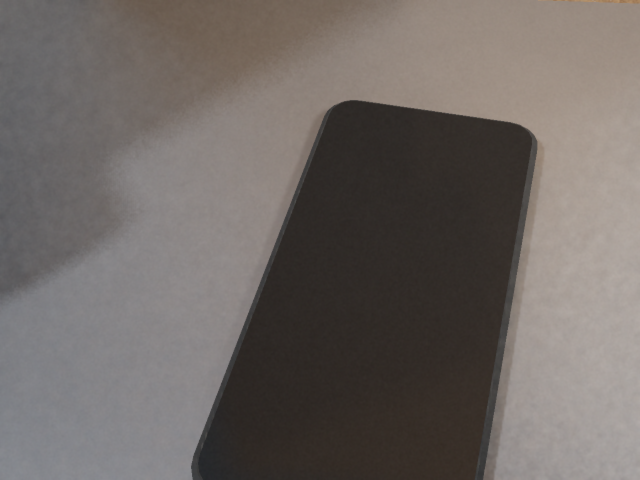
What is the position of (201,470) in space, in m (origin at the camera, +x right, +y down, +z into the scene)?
(-0.029, 0.057, 0.219)

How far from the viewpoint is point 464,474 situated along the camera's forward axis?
215 mm

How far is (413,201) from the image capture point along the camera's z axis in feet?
0.890

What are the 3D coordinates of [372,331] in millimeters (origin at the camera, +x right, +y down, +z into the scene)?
(14, 25, 242)

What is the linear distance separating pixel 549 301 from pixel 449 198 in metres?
0.043

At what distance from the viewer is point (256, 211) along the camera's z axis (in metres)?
0.283

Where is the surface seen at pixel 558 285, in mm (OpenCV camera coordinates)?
(69, 13, 259)

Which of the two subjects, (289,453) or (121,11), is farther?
(121,11)

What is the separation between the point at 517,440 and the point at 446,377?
0.94 inches

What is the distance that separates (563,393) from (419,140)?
9.5 centimetres

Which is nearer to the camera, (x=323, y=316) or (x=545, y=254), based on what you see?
(x=323, y=316)

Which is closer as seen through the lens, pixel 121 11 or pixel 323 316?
pixel 323 316

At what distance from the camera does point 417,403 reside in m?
0.228

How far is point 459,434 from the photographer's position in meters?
0.222

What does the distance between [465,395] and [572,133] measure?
0.113 metres

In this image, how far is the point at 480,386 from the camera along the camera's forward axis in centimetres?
23.0

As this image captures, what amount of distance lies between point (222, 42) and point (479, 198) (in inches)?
4.95

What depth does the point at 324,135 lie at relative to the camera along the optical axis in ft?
0.956

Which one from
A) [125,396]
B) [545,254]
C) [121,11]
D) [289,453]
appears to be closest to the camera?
[289,453]

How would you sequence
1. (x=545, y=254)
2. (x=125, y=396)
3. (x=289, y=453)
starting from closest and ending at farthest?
(x=289, y=453) < (x=125, y=396) < (x=545, y=254)

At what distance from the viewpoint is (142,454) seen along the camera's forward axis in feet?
0.759

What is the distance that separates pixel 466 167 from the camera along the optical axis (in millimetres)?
279

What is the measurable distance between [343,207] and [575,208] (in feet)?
0.239
